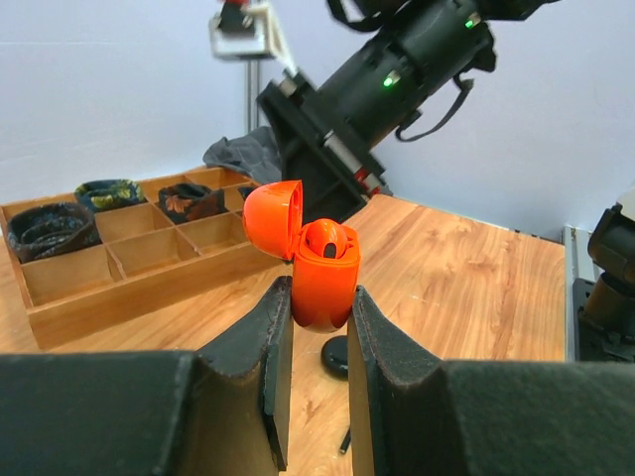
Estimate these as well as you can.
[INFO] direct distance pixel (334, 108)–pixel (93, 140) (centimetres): 55.5
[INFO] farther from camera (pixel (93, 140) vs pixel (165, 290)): pixel (93, 140)
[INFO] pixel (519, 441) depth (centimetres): 2.9
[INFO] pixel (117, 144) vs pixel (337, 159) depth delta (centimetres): 42.2
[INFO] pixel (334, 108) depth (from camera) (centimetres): 25.0
